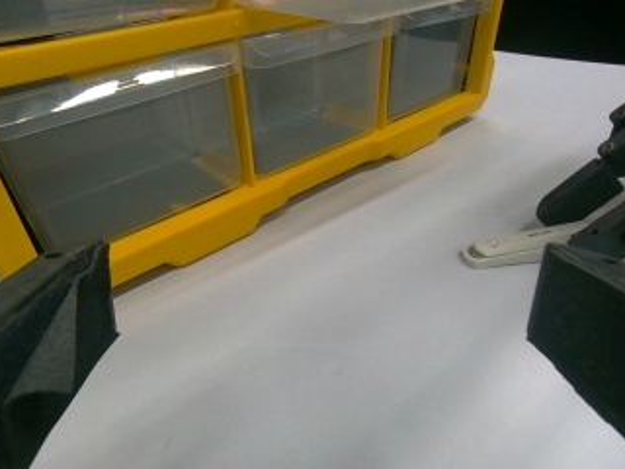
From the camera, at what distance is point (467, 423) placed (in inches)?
6.12

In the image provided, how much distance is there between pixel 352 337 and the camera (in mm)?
190

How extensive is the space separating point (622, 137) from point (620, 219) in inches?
2.07

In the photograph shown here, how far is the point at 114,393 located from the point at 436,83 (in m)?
0.32

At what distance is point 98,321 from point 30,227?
12.7cm

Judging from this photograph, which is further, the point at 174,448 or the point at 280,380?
the point at 280,380

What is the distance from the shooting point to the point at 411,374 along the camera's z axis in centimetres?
17.3

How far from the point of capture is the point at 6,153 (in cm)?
16.2

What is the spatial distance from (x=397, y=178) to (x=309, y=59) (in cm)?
11.1

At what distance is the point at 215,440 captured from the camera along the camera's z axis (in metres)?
0.15

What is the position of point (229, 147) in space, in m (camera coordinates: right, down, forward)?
(-0.047, -0.048, 0.234)

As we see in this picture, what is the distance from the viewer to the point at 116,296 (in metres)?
0.21

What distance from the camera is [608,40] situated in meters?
0.81

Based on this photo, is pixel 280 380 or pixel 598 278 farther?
pixel 280 380

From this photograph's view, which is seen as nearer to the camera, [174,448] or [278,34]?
[174,448]

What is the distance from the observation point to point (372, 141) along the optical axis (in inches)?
12.11

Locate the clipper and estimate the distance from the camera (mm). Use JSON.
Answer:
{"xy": [508, 249], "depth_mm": 231}

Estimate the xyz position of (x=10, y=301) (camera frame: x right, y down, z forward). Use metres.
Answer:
(-0.048, 0.011, 0.063)
